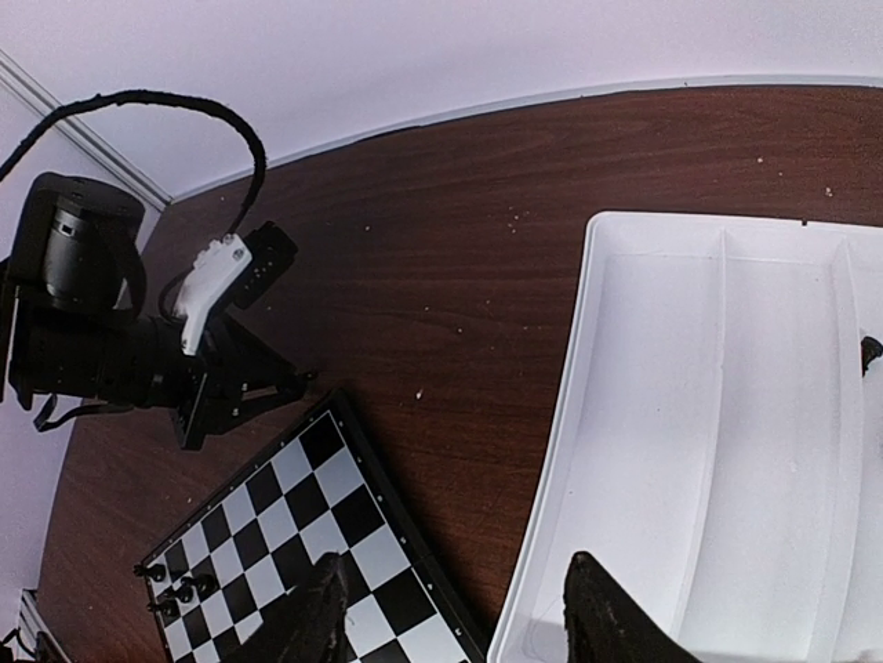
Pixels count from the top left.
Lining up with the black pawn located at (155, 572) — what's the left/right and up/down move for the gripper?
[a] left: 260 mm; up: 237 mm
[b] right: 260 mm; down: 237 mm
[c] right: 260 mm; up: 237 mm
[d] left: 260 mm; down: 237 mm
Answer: d
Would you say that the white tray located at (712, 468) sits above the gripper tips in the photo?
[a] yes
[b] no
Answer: a
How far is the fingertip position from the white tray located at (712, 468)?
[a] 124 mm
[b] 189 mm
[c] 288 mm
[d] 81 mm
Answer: b
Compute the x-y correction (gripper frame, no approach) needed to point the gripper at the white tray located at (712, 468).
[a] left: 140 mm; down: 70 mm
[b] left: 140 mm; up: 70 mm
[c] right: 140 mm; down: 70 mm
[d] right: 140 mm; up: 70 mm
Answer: c
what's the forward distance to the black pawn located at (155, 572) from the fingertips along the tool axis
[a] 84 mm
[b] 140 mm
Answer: b
